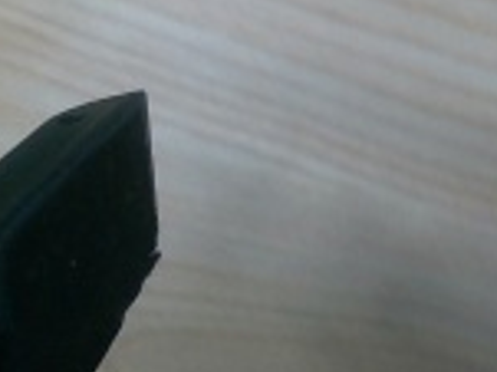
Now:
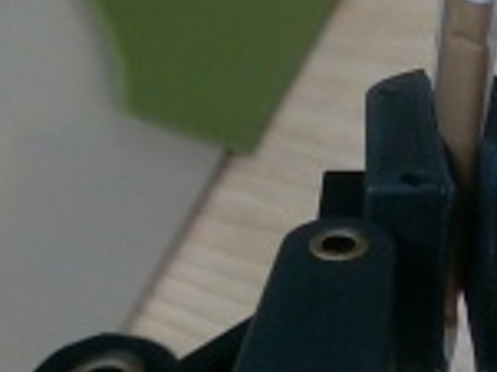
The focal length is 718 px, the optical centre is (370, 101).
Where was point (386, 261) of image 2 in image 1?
on the gripper
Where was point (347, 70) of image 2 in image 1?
out of view
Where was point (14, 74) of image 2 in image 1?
out of view
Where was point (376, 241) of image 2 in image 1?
on the gripper
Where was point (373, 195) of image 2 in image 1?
on the gripper
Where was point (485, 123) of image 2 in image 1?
on the gripper
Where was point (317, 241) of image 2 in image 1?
on the gripper
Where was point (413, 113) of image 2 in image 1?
on the gripper
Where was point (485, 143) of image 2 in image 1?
on the gripper
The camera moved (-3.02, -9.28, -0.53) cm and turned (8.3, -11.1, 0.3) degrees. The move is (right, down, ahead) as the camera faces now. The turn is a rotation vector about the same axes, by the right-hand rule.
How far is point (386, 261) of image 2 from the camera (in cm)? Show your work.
In image 1: it moves with the camera, so can't triangulate
Depth by eye ≈ 7.0 cm
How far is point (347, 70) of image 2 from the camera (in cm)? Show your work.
In image 1: out of view, so can't triangulate
Depth by eye ≈ 27.1 cm
